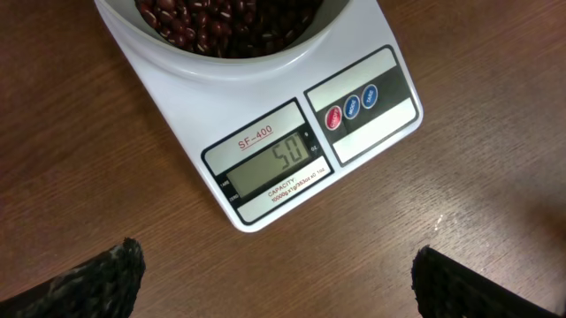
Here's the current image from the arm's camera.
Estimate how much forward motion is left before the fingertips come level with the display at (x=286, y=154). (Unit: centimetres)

9.3

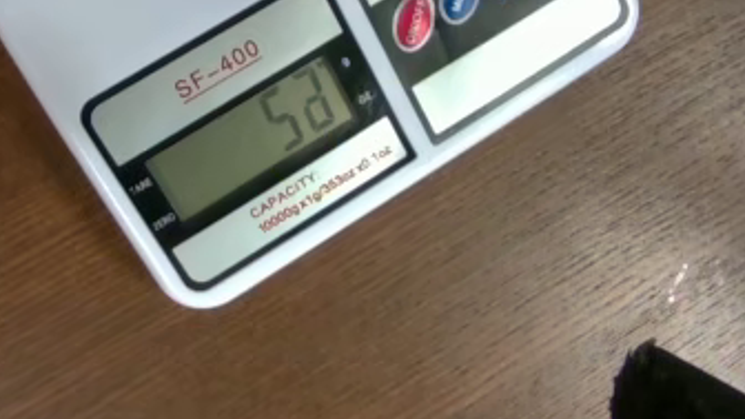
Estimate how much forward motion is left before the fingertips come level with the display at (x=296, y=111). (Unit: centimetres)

9.3

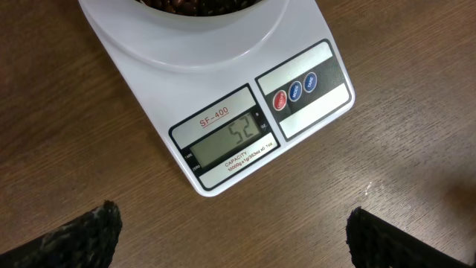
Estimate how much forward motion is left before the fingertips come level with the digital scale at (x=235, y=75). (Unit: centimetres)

10.5

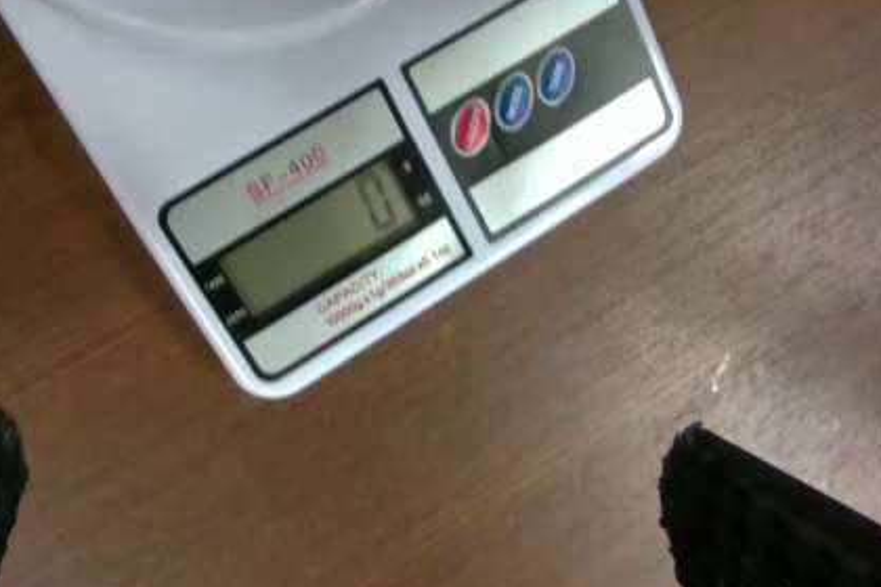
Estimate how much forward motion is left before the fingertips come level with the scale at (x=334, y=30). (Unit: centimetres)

10.6

